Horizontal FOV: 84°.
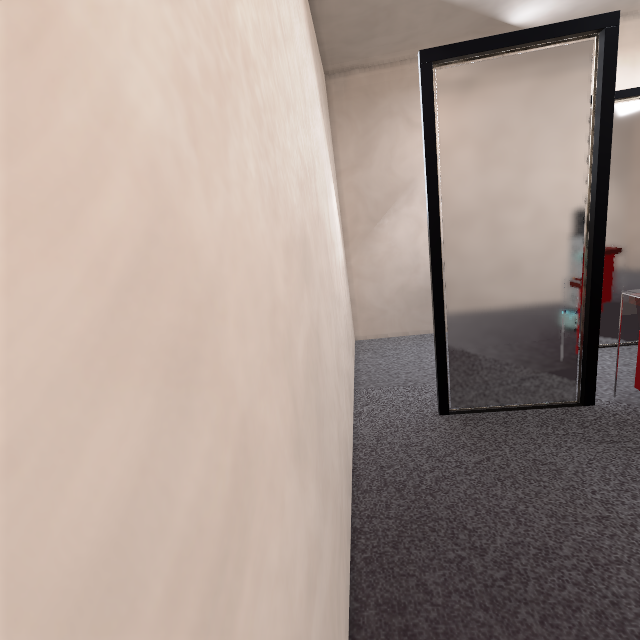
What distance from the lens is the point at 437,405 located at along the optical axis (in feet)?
8.86

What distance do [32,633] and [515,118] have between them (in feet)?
8.75

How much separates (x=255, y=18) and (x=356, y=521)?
196.3 cm

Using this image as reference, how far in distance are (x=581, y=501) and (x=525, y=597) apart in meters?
0.64

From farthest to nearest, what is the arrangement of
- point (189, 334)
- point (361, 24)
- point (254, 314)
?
point (361, 24) > point (254, 314) > point (189, 334)

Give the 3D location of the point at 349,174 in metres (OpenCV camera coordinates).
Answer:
(0.335, -1.652, 3.989)

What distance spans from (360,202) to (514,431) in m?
2.85

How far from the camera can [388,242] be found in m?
4.14

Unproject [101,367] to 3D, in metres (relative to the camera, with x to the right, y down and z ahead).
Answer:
(-0.150, 0.033, 0.241)

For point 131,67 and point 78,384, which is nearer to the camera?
point 78,384

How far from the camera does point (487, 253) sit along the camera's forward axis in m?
2.29

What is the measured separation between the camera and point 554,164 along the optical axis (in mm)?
2116

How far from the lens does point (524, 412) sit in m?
2.46

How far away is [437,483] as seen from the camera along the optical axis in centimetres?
191.7

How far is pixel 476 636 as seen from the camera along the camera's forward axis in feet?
3.96

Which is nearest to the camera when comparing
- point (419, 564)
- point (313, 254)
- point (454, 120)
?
point (313, 254)

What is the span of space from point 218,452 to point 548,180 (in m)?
2.51

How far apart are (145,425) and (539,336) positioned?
2.67m

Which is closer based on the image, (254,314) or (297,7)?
(254,314)

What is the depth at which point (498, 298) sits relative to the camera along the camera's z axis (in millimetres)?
2352

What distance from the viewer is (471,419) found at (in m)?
2.46

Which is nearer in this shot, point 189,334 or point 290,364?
point 189,334

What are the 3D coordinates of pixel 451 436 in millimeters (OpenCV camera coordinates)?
(862, 763, 2303)
